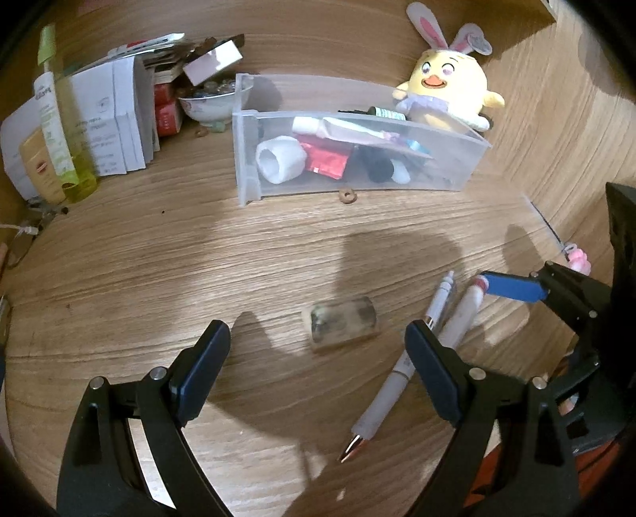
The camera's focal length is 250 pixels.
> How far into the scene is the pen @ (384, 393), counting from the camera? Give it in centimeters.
Around 10.5 centimeters.
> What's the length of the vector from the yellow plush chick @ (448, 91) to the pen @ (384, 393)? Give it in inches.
Looks like 16.4 inches.
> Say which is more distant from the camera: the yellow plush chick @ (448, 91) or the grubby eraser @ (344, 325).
The yellow plush chick sits farther back.
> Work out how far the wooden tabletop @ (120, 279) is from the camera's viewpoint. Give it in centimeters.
Estimated at 13.0 centimeters.
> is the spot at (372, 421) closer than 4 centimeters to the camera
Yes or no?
No.
